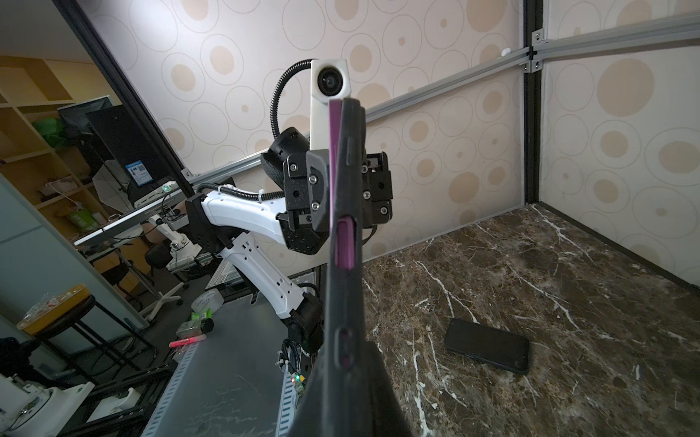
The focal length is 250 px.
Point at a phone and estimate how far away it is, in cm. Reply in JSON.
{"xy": [499, 348], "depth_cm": 47.5}
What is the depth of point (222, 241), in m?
0.45
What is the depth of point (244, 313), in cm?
83.2
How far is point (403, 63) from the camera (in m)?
0.66
